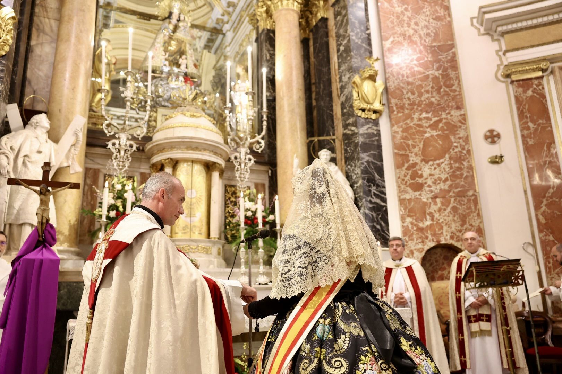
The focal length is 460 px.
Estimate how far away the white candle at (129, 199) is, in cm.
537.5
